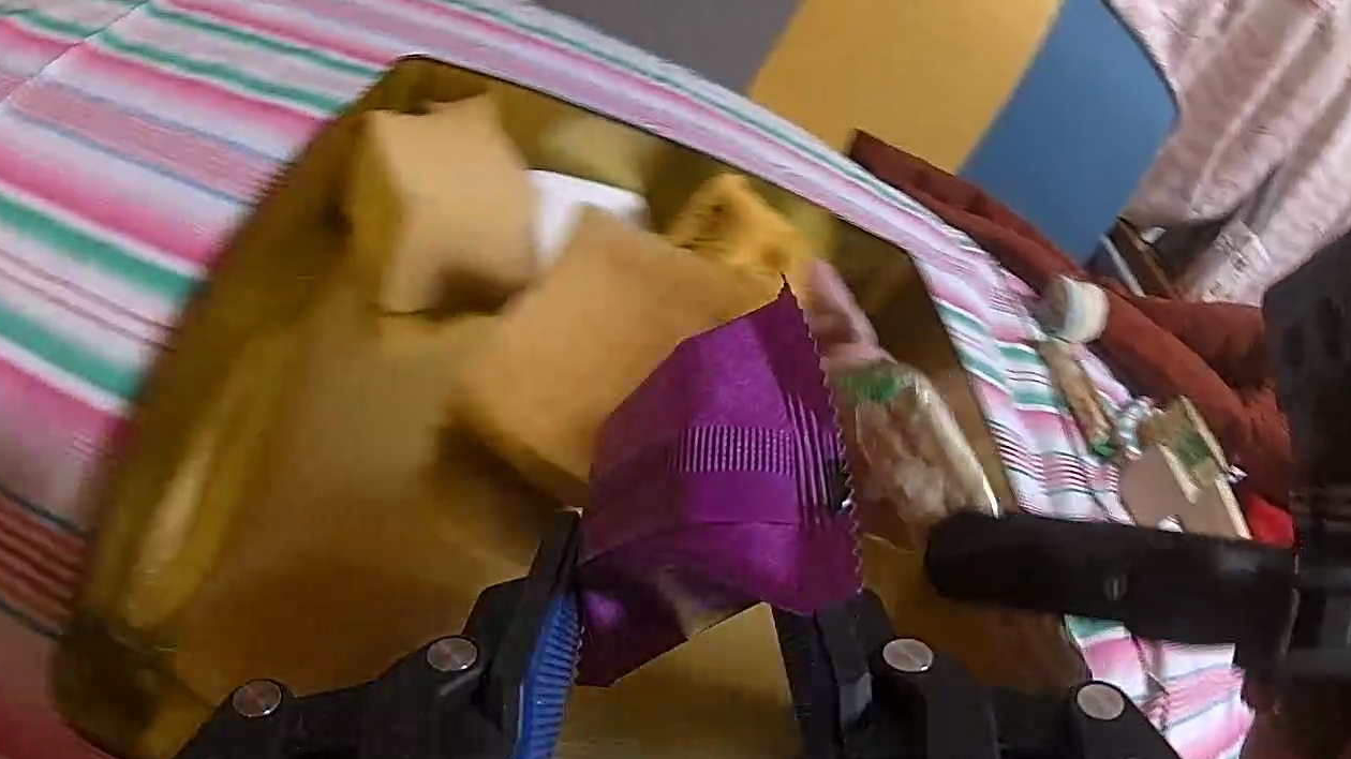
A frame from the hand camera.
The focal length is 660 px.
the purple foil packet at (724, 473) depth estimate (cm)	9.3
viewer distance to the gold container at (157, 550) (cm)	11.7
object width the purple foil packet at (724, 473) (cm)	4.3
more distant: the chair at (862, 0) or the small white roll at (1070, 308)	chair
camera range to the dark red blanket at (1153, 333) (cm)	54.0
